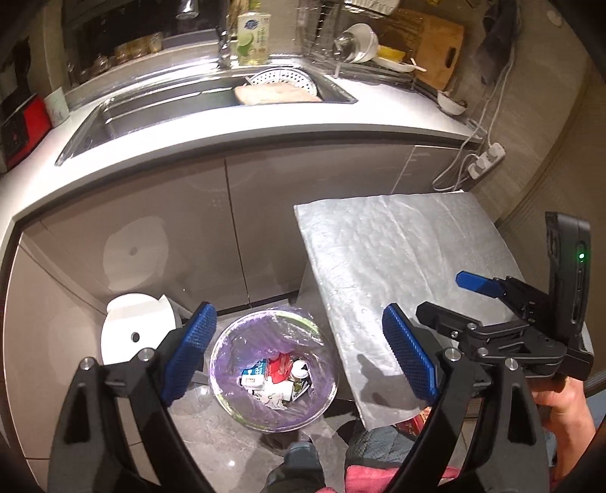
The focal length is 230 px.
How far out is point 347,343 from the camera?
0.333 metres

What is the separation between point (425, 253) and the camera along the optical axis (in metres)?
0.426

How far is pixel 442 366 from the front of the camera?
0.066 metres

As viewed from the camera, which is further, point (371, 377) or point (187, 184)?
point (187, 184)

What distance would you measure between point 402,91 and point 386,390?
876 mm

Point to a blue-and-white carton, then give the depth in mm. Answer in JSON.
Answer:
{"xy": [255, 369], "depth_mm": 571}

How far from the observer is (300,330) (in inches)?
18.94

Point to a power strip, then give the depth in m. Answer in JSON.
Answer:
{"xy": [487, 159], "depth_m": 0.533}

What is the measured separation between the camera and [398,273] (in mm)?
394

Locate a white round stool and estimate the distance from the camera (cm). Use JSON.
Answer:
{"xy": [133, 334], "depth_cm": 51.5}

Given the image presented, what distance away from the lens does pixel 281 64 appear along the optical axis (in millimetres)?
640

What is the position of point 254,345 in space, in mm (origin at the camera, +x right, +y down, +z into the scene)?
(-101, 221, 488)

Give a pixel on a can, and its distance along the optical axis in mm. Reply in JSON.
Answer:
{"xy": [301, 370], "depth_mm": 573}

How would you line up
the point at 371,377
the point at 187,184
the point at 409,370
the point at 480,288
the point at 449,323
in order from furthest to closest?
1. the point at 187,184
2. the point at 371,377
3. the point at 480,288
4. the point at 449,323
5. the point at 409,370

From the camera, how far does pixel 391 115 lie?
45.0cm

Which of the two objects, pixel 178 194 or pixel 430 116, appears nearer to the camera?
pixel 178 194

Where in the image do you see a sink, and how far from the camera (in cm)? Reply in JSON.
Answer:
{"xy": [212, 102], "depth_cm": 64.3}

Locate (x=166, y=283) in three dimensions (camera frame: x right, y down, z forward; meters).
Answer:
(-0.401, 0.109, 0.622)

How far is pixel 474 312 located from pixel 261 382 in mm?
548

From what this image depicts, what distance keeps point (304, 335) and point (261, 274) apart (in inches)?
13.72

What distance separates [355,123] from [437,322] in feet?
1.253

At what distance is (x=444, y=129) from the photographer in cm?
48.0

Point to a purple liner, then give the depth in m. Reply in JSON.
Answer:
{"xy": [227, 364], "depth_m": 0.442}
